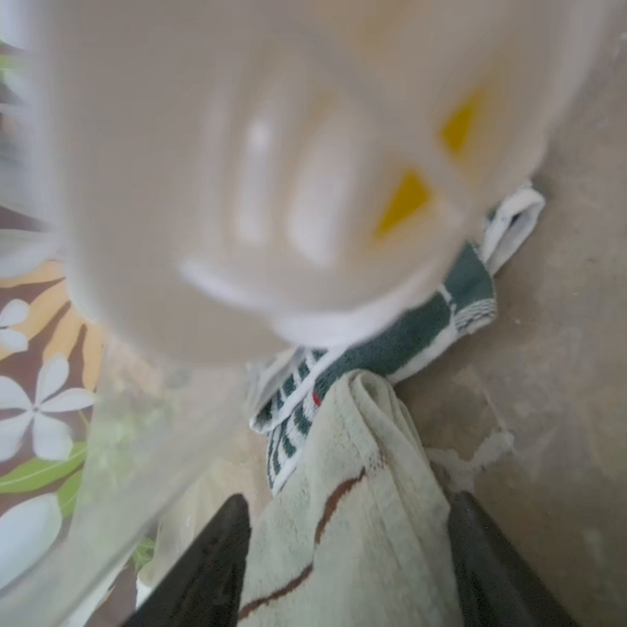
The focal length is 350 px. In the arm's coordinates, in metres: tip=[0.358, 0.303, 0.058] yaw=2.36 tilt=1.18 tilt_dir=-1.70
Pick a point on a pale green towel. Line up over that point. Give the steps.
Pale green towel: pixel (352, 444)
Spot straight below the gripper: (394, 509)
Gap right in the image ≈ -0.018 m
Gap up in the image ≈ 0.016 m
Image right, in the arm's axes = (cos(yaw), sin(yaw)) = (cos(2.36), sin(2.36)) = (-0.710, 0.704)
Image up, in the arm's axes = (-sin(yaw), cos(yaw)) = (-0.704, -0.710)
Move = gap right * image right + gap up * image up = -0.018 * (-0.710, 0.704) + 0.016 * (-0.704, -0.710) = (0.002, -0.024) m
Target = tip + move = (0.358, 0.303) + (0.002, -0.024) = (0.360, 0.279) m
Distance to move = sqrt(0.002^2 + (-0.024)^2) = 0.024 m
Lined up before moving (within 0.02 m)? 0.024 >= 0.02, so no
